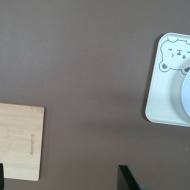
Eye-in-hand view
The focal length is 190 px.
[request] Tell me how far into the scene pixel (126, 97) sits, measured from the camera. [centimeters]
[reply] 60.1 centimeters.
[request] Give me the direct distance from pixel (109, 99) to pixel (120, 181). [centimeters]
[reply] 45.5 centimeters.
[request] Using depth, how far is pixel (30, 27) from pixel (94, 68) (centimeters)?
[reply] 21.7 centimeters.
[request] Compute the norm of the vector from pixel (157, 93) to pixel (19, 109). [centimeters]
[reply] 41.6 centimeters.
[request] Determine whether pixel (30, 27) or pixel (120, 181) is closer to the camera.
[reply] Pixel (120, 181).
